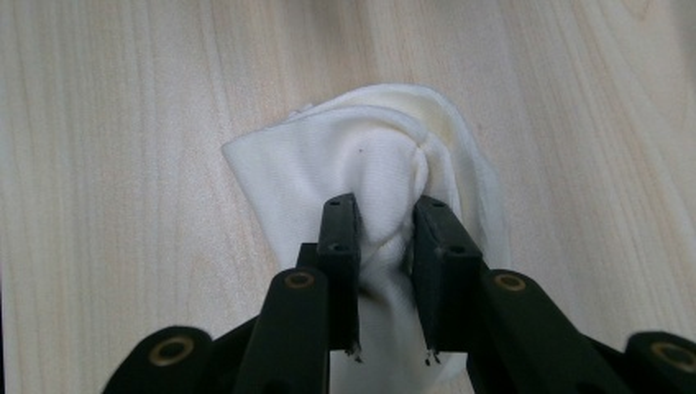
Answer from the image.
In this photo, does the spot at <430, 189> lie less than 24 cm from the point the shot was taken from?
yes
In this photo, does the cloth at <361, 155> lie less than 4 cm from the point the shot was taken from?
no
In this photo, does the spot at <179, 168> lie less than 17 cm from the point the shot was taken from?
yes
